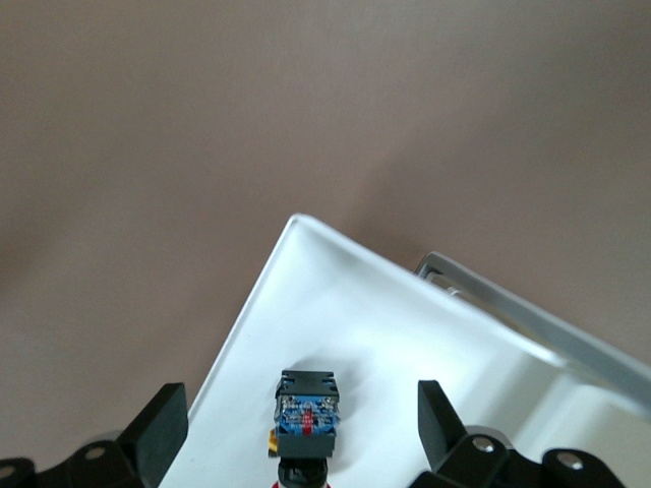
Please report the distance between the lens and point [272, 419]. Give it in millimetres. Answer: Estimated at 255 mm.
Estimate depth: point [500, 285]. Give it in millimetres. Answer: 401 mm, roughly.
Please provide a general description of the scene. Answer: A white, tray-like surface with a raised rim lies against a plain brown background, with a grey bar along one side. A small black component with blue and red details is at the bottom of the view, between two black gripper fingers.
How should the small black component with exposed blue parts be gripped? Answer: Gently, by its black casing.
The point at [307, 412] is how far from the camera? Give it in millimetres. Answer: Close to 222 mm.
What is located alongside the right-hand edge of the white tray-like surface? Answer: A grey bar.
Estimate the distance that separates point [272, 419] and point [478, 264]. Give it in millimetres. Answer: 253 mm or so.
